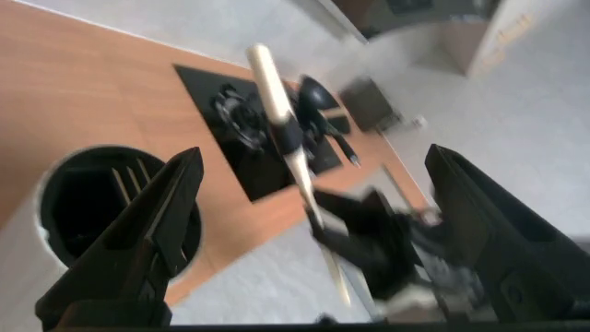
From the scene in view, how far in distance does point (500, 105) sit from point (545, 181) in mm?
555

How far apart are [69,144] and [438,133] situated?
7.035 feet

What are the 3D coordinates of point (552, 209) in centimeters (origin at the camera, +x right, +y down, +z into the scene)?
(163.3, 25.8, 185.5)

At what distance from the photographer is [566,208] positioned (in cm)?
182.1

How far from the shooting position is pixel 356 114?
197.3 centimetres

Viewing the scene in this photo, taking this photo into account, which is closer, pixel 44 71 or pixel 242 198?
pixel 44 71

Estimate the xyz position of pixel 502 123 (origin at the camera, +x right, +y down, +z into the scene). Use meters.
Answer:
(1.357, -0.302, 1.921)

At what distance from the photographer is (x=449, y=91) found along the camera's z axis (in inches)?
79.99

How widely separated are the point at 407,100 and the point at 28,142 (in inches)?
85.14

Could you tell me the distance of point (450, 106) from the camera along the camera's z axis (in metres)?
2.04

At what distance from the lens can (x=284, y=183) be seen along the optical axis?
3.005 feet

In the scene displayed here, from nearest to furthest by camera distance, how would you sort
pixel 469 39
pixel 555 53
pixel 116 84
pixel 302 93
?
pixel 116 84 < pixel 302 93 < pixel 469 39 < pixel 555 53

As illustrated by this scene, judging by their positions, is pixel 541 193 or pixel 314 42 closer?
pixel 314 42

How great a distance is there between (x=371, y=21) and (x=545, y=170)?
1.64 metres

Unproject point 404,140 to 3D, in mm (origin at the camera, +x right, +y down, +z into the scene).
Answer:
(806, -213, 2199)

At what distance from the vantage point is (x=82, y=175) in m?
0.24

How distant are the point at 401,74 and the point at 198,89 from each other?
1.75 meters

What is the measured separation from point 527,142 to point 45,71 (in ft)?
7.73

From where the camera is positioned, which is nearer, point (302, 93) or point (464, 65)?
point (302, 93)

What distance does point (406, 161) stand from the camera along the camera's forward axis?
7.251 feet

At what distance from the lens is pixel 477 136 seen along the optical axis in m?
1.99

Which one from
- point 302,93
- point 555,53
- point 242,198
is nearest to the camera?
point 242,198

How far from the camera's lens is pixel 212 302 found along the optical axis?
4.609 feet
